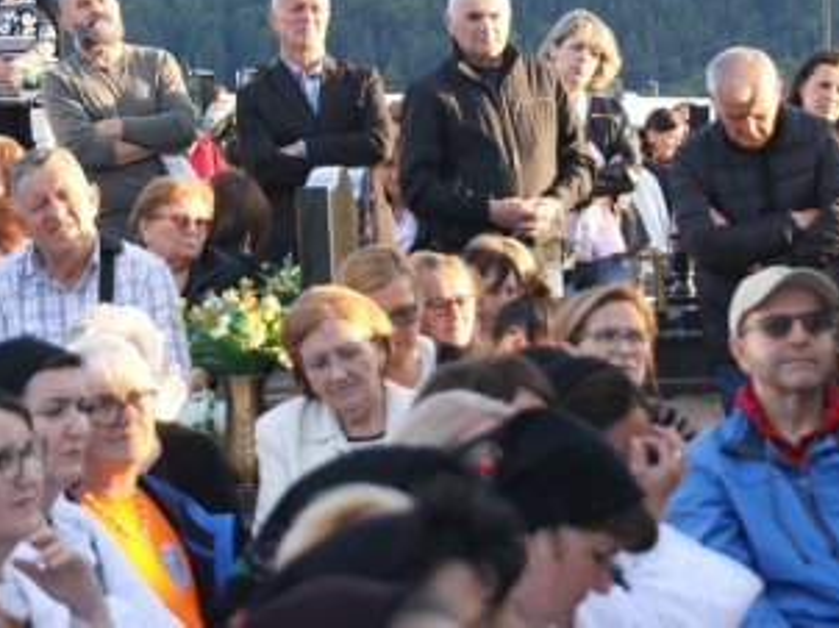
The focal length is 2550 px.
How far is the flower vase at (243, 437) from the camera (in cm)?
785.5
